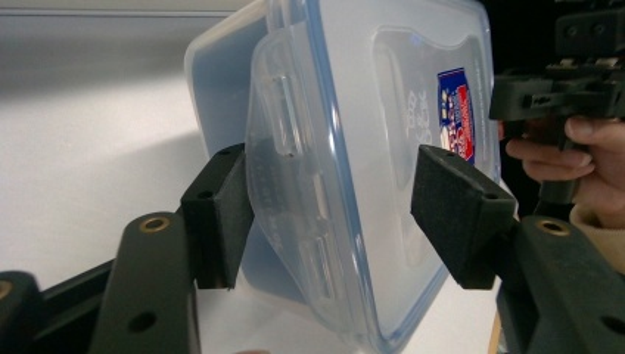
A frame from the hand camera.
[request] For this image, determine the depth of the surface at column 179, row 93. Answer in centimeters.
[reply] 17.0 cm
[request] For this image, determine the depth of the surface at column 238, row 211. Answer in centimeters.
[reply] 8.9 cm
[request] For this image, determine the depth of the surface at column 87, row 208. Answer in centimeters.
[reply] 12.1 cm
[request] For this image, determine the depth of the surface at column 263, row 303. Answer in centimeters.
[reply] 14.6 cm
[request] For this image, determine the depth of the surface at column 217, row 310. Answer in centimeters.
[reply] 13.2 cm
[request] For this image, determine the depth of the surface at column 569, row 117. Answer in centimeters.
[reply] 23.5 cm
